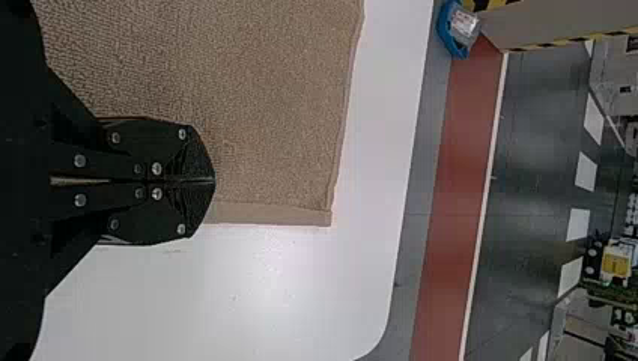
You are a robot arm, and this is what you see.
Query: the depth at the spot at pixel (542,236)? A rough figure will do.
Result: 4.2 meters
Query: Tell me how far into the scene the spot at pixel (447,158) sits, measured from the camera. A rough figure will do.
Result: 2.2 meters
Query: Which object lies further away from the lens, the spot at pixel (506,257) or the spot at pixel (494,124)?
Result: the spot at pixel (506,257)
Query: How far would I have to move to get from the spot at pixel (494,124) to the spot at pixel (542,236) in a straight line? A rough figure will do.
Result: 2.4 meters
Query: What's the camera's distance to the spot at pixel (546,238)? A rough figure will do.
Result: 4.4 meters
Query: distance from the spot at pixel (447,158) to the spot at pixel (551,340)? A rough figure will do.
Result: 5.0 meters
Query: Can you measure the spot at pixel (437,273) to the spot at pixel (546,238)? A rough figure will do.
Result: 3.1 meters
